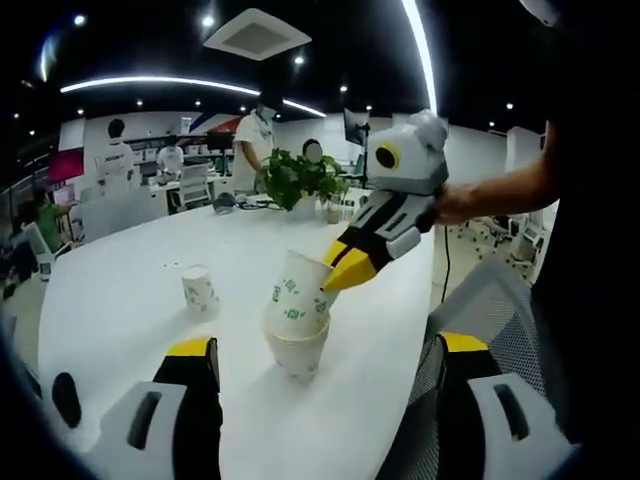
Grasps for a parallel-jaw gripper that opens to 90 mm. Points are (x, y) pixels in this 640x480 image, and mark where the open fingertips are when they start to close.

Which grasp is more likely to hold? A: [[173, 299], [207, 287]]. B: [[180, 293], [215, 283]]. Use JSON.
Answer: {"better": "B", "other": "finger_hits_object"}

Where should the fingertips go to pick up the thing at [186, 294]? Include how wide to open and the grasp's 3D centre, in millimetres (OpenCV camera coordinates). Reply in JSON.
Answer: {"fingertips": [[179, 292], [217, 282]], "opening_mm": 76, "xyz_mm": [-222, 85, 316]}

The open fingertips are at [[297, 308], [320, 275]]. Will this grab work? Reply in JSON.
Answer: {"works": true}

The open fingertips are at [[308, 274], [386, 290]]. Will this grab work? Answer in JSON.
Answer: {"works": false, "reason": "misses"}

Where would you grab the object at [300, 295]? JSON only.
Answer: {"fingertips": [[266, 273], [343, 293]]}

